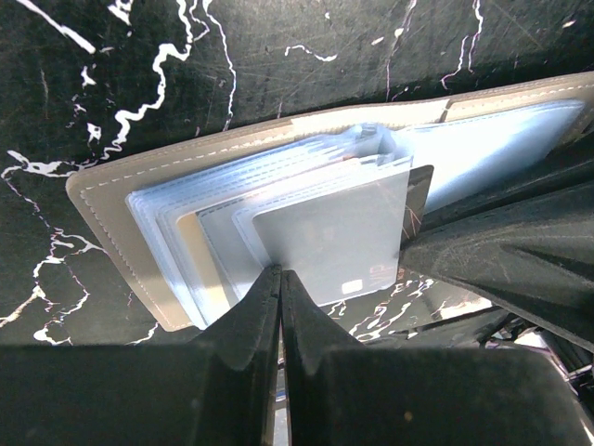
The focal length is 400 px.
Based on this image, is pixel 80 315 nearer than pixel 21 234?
No

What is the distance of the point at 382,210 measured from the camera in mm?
138

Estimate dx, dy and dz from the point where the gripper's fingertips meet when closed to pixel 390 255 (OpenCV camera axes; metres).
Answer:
(0.044, -0.006, 0.014)

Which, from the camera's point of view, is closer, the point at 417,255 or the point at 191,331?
the point at 417,255

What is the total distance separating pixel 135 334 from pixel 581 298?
17.6 centimetres

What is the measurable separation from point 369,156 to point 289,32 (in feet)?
0.15

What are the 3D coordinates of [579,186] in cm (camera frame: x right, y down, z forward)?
(9.0, -1.2, 12.9)

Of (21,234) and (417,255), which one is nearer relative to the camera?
(21,234)

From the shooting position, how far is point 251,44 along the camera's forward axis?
0.281 feet

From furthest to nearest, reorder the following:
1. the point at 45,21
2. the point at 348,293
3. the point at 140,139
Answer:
the point at 348,293 > the point at 140,139 > the point at 45,21

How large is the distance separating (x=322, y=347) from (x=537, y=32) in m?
0.10

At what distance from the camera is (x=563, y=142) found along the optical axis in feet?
0.48

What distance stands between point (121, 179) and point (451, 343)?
0.43 m

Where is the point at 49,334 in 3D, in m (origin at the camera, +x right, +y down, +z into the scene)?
(-0.097, 0.044, 0.152)

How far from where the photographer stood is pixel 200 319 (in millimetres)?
160

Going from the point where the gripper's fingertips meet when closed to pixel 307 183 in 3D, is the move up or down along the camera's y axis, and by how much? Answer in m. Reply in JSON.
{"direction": "up", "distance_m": 0.031}

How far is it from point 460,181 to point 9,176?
0.14 m

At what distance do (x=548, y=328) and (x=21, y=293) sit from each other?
0.596ft

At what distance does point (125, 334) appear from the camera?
0.17 m

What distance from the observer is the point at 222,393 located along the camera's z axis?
4.1 cm

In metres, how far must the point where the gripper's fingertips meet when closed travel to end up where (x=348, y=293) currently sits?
0.04

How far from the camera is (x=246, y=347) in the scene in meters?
0.07

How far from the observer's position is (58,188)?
98mm

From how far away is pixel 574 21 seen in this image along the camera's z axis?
113 millimetres

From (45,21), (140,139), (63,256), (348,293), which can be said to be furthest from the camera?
(348,293)

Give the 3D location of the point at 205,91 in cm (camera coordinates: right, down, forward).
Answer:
(-2.1, -3.0, 9.1)

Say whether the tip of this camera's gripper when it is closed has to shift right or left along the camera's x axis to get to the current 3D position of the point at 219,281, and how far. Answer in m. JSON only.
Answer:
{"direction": "left", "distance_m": 0.021}
